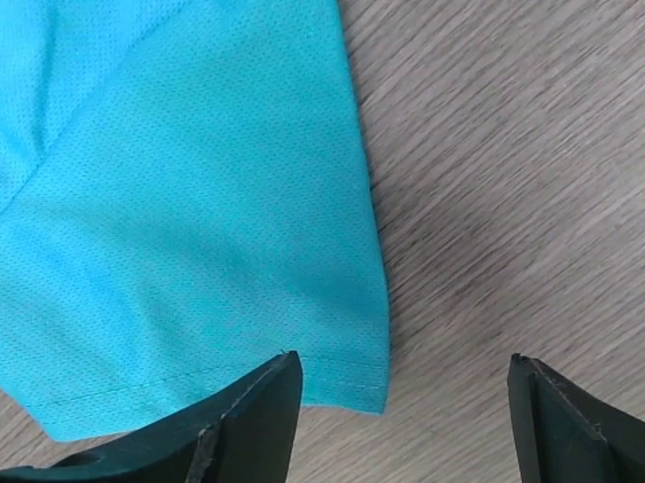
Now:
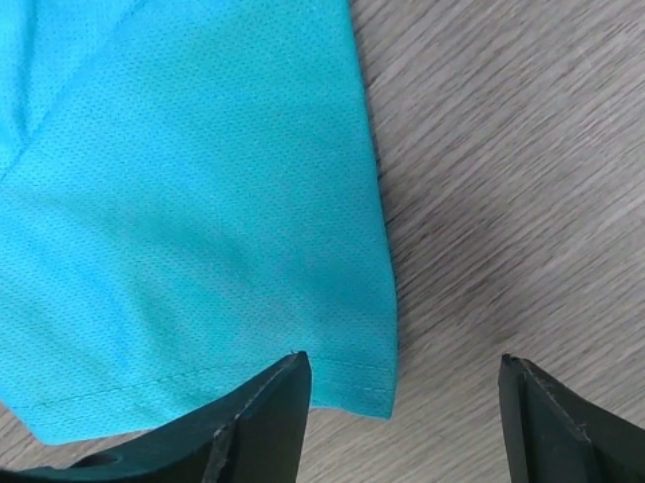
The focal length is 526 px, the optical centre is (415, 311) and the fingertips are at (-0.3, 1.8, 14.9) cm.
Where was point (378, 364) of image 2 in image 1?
[371, 363]
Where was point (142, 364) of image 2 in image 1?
[149, 364]
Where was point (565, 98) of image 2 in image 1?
[542, 114]
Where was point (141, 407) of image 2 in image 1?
[148, 405]
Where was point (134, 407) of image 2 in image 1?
[141, 405]
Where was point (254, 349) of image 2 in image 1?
[255, 350]
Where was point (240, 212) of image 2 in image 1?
[241, 220]
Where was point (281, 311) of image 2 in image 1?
[280, 313]
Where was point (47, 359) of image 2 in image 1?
[60, 360]
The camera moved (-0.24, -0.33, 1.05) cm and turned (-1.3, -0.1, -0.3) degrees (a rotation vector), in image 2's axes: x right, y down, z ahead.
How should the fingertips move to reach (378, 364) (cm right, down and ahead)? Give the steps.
Match in image 1: (371, 363)
Lens distortion: small
Corrected for the turn = (371, 363) rotated by (1.3, 0.1, 0.3) degrees = (372, 351)
Shift in y = 351 - 364 = -13 px
Pixels from centre = 351 - 311 = 40 px
Depth = (focal length * move down - pixels from centre * move ahead) / shift = (526 * (-0.33) - 40 * 1.05) / (-13) = (-173.58 - 42) / (-13) = -215.58 / (-13) = 16.6 cm
Right of the camera = (x - centre x) * depth / focal length = (378 - 415) * 16.6 / 526 = -1.2 cm
Down from the camera = (y - centre y) * depth / focal length = (364 - 311) * 16.6 / 526 = 1.7 cm
Offset = (right, down, depth) - fingertips = (-1.2, 1.7, 16.6) - (-0.3, 1.8, 14.9) = (-0.9, -0.1, 1.7) cm
Between the fingers? maybe
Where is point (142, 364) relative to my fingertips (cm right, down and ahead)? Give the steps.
Match in image 1: (149, 364)
Lens distortion: small
Corrected for the turn = (149, 364) rotated by (1.3, 0.1, 0.3) degrees = (150, 351)
Shift in y = 351 - 364 = -13 px
Pixels from centre = 351 - 311 = 40 px
Depth = (focal length * move down - pixels from centre * move ahead) / shift = (526 * (-0.33) - 40 * 1.05) / (-13) = (-173.58 - 42) / (-13) = -215.58 / (-13) = 16.6 cm
Right of the camera = (x - centre x) * depth / focal length = (142 - 415) * 16.6 / 526 = -8.6 cm
Down from the camera = (y - centre y) * depth / focal length = (364 - 311) * 16.6 / 526 = 1.7 cm
Offset = (right, down, depth) - fingertips = (-8.6, 1.7, 16.6) - (-0.3, 1.8, 14.9) = (-8.3, -0.1, 1.7) cm
Between the fingers? no
